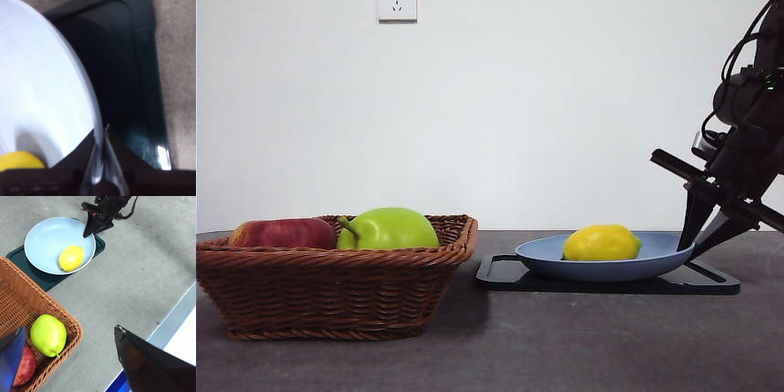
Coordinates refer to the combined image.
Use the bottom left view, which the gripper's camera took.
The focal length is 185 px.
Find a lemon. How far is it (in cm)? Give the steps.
Pixel: (72, 257)
Endpoints: (61, 268), (82, 247)
Size in pixels = sqrt((82 - 61)^2 + (268 - 247)^2) = 30 px
Actual size: about 7.7 cm
Distance = focal length * actual size / size in pixels = 185 * 7.7 / 30 = 47.5 cm
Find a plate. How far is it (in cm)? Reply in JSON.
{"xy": [47, 241], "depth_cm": 56.5}
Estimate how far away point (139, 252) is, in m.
0.573
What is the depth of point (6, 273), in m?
0.466
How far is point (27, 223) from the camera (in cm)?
60.8
